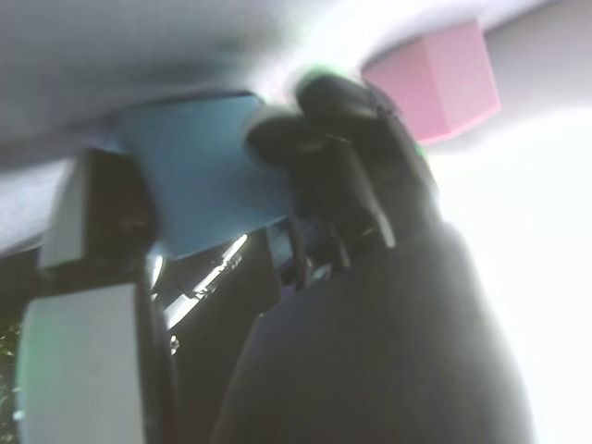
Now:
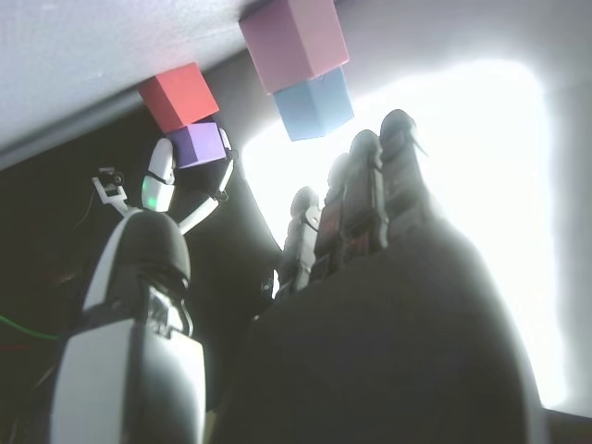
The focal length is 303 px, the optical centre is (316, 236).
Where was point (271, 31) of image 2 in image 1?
[402, 82]
